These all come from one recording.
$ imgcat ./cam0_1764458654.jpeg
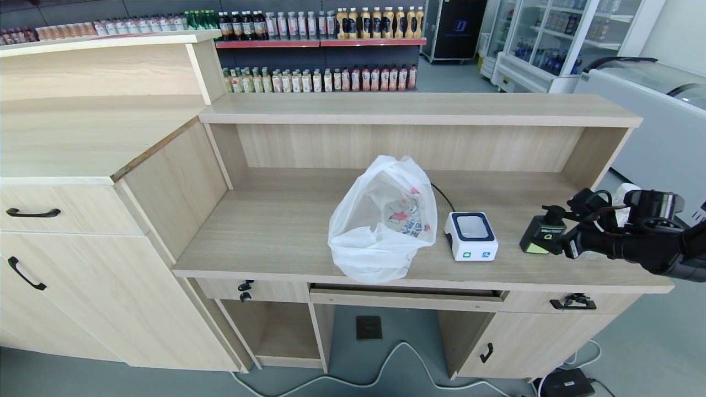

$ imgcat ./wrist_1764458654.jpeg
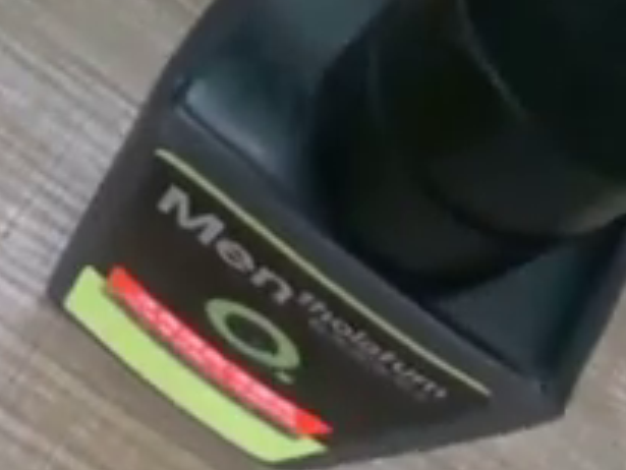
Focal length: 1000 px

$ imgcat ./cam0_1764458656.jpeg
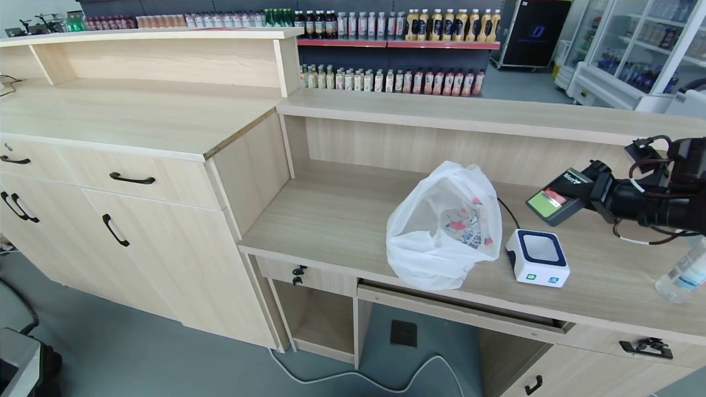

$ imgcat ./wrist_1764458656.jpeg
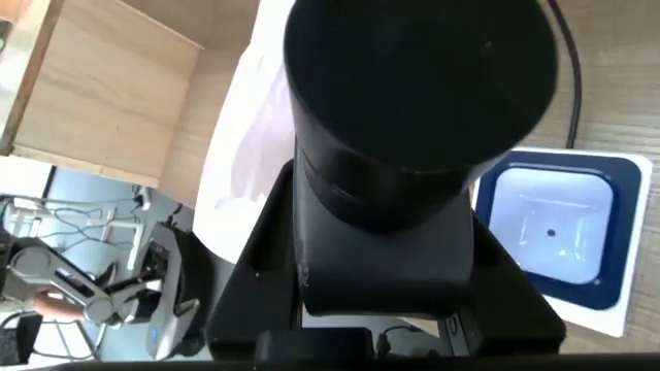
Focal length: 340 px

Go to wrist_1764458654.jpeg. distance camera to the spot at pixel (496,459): 0.223 m.
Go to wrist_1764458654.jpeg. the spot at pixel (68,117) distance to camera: 0.207 m.
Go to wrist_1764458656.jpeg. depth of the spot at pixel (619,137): 0.239 m.
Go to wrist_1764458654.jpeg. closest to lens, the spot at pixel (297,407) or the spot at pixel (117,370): The spot at pixel (297,407).
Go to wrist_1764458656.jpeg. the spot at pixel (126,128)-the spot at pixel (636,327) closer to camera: The spot at pixel (636,327).
